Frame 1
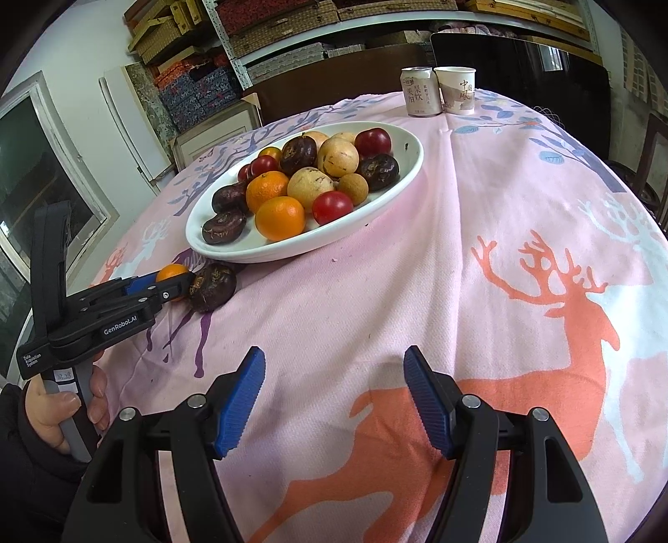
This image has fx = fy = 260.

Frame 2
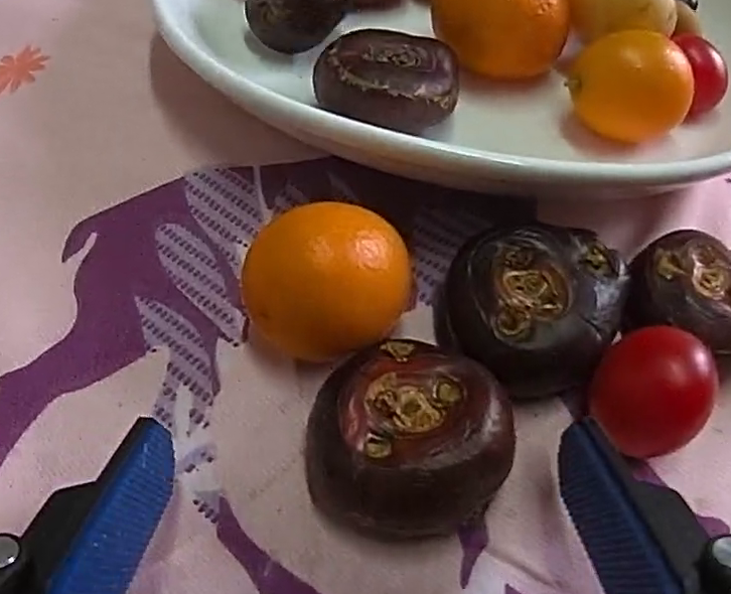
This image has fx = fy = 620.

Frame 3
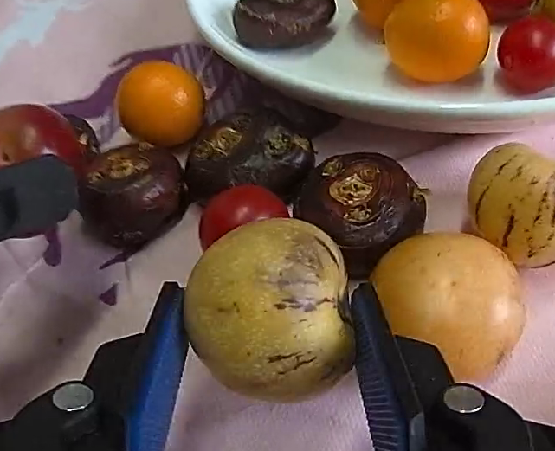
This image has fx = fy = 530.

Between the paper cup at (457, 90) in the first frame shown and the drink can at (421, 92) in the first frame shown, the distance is 6.3 cm.
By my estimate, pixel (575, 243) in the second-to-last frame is 14.2 cm from the camera.
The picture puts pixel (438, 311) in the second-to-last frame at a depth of 14.9 cm.
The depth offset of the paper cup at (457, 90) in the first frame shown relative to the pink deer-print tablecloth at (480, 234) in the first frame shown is 13.5 cm.
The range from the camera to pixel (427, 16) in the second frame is 22.6 cm.
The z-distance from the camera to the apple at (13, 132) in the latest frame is 14.2 cm.
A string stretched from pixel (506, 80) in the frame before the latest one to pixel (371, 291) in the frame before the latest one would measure 11.2 cm.
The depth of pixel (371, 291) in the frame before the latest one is 12.7 cm.
